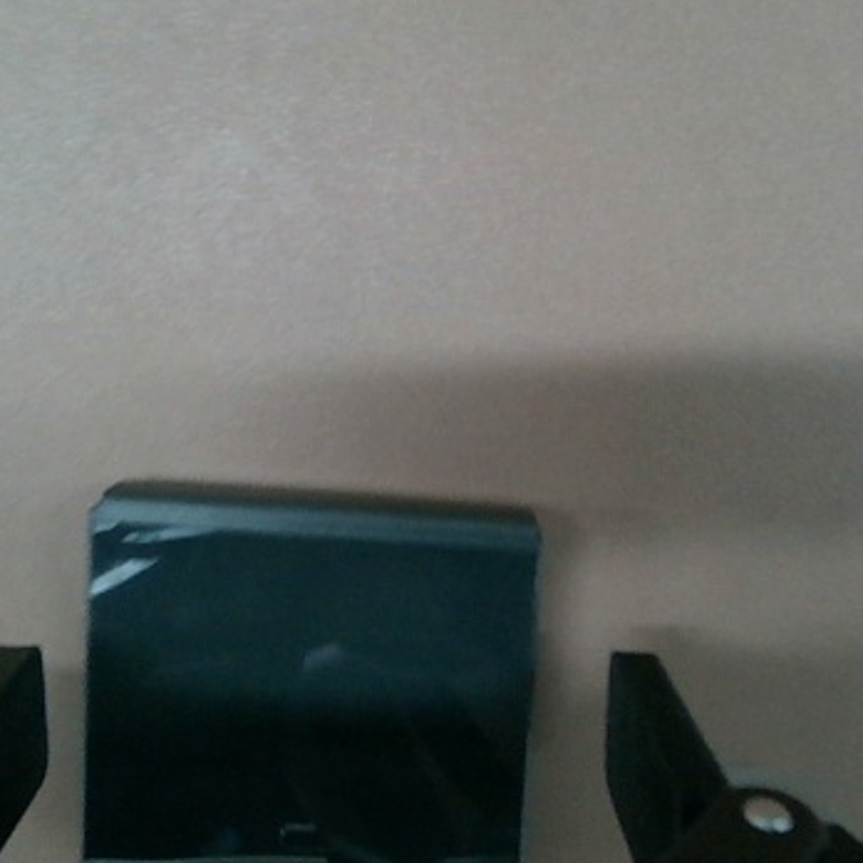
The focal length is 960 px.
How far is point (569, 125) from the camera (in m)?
0.160
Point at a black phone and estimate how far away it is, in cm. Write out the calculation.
Location: (311, 698)
Opposite edges: (87, 698), (531, 708)
Span in the image = sqrt((531 - 87)^2 + (708 - 698)^2) = 444 px
Physical span ≈ 7.0 cm
Depth = focal length * physical span / span in the image = 960 * 7.0 / 444 = 15.1 cm
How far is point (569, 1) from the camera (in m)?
0.159
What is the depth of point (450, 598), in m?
0.148
